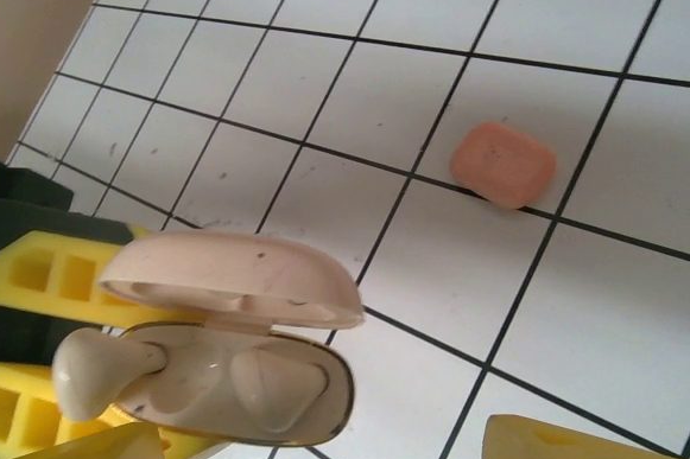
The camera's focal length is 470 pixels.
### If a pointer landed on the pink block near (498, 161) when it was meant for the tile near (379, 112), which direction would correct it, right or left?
Left.

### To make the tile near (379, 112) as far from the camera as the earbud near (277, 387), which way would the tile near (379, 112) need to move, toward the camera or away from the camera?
Toward the camera.

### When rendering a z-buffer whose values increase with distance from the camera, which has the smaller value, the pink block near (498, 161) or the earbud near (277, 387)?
The earbud.

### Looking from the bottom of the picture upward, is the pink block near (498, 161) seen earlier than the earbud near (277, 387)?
No.

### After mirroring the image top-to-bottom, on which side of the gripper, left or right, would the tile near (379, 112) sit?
Right.

